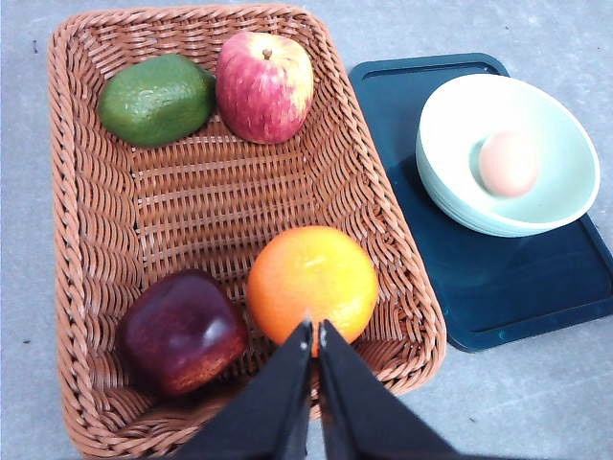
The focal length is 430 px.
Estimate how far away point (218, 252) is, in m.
0.301
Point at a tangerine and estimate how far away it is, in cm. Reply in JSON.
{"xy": [313, 282], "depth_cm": 23.8}
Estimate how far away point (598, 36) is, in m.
0.504
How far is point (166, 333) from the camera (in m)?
0.217
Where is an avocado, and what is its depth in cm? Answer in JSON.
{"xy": [158, 98], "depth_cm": 29.0}
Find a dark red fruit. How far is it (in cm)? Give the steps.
Pixel: (182, 331)
Endpoints: (129, 372), (227, 298)
Size in the image = sqrt((227 - 129)^2 + (372 - 298)^2) = 123 px
Actual size: about 6.1 cm
Depth = focal length * actual size / size in the image = 430 * 6.1 / 123 = 21.3 cm
